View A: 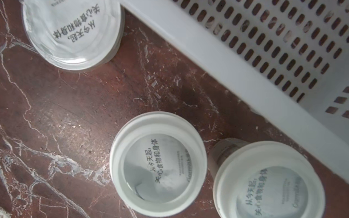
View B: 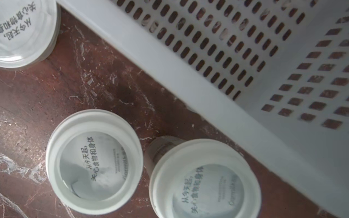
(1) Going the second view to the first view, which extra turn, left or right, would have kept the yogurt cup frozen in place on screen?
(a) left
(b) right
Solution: (b) right
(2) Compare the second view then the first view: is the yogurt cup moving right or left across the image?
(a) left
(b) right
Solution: (b) right
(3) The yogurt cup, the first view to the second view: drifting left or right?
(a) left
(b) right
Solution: (a) left
